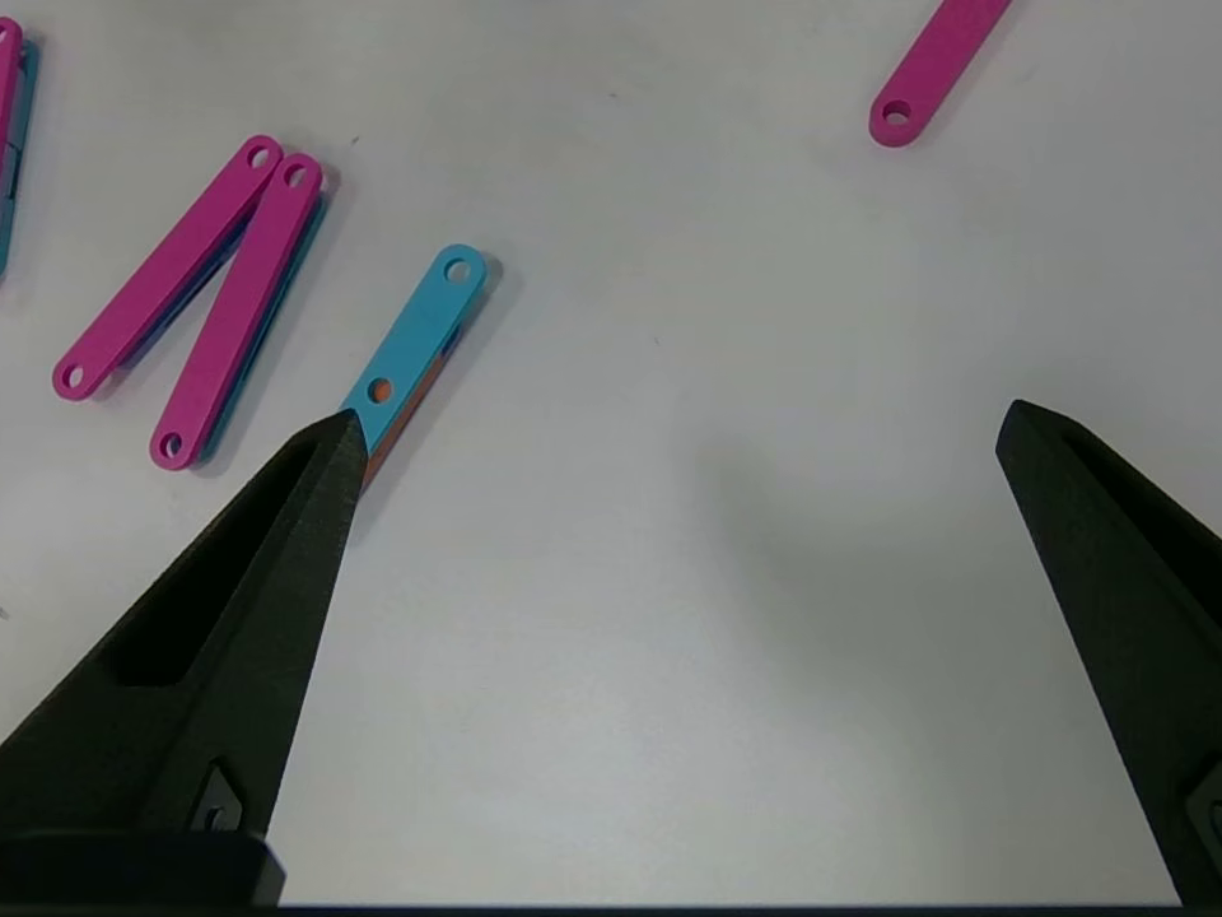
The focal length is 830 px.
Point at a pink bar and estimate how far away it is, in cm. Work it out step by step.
Position in the image: (140, 303)
Opposite edges: (61, 396), (276, 143)
Apparent size = √((276 - 61)² + (396 - 143)²) = 332 px
True size ≈ 12.9 cm
Depth = focal length · true size / apparent size = 830 · 12.9 / 332 = 32.2 cm
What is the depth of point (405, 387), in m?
0.287
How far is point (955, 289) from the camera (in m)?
0.264
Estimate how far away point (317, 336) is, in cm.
31.1
